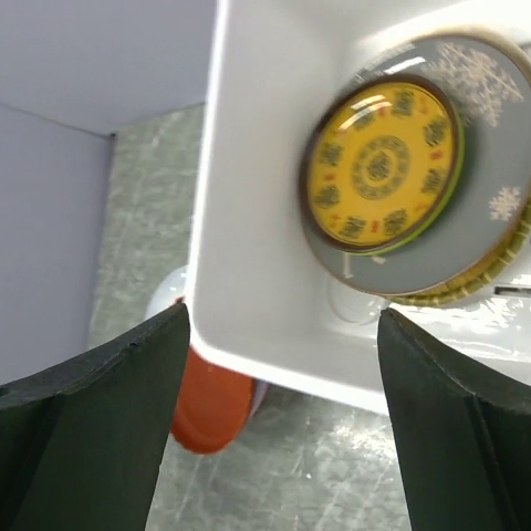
Side to side, the width of the round yellow patterned plate located at (382, 160) is about 14.9 cm.
Checking the round yellow patterned plate located at (382, 160) against the grey snowflake plate located at (490, 80), the one with less depth is the grey snowflake plate.
